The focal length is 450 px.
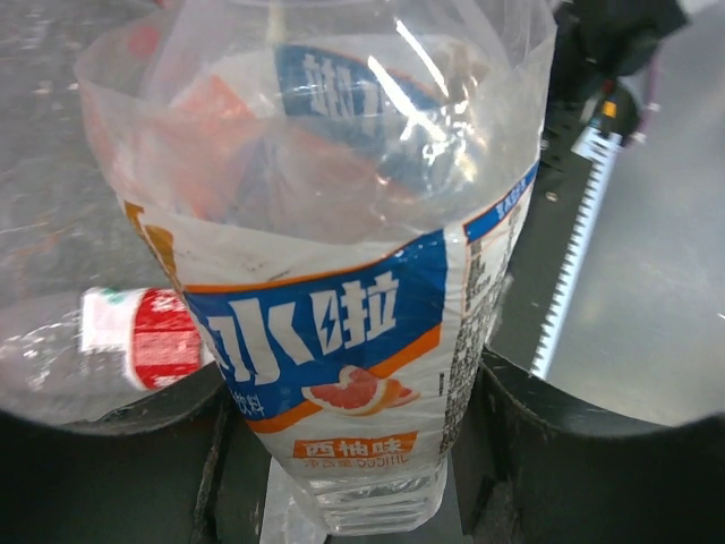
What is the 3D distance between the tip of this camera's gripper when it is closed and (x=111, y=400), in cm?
27.5

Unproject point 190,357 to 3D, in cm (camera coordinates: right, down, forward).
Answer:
(-12.1, 5.7, 29.9)

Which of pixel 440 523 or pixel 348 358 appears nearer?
pixel 348 358

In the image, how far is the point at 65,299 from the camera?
300 mm

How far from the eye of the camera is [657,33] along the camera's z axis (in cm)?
35.1

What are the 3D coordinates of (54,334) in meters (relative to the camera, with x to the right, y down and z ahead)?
(-0.210, 0.041, 0.293)

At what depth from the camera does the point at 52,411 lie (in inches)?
12.70

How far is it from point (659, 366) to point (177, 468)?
0.48 meters

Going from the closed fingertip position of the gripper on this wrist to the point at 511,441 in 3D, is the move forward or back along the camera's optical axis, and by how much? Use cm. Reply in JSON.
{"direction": "back", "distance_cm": 7.2}

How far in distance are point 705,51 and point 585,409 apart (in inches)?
25.32

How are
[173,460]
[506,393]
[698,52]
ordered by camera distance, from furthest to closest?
[698,52], [506,393], [173,460]

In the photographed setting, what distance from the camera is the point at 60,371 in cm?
29.2

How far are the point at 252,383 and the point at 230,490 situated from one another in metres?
0.03

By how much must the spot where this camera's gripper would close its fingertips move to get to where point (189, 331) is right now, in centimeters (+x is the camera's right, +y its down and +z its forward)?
(-11.9, 2.0, 15.0)

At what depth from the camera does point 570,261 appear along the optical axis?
1.408 ft

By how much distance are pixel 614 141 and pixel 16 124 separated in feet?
1.85

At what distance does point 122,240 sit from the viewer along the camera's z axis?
35.6 centimetres

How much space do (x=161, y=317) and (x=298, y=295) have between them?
27.6 cm

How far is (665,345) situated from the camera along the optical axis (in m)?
0.43

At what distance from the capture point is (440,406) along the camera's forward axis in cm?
8.2

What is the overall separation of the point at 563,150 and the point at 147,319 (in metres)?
0.41

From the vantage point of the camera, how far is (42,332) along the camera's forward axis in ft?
0.96

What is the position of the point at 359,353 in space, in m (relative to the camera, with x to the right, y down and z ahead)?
(-0.001, 0.011, 0.063)

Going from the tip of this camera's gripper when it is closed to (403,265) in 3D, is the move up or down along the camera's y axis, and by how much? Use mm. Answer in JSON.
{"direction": "up", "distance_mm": 21}

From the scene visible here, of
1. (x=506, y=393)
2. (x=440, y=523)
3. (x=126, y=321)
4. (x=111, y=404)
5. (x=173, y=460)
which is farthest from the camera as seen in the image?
(x=440, y=523)

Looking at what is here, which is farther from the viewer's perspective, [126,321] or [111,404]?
[111,404]
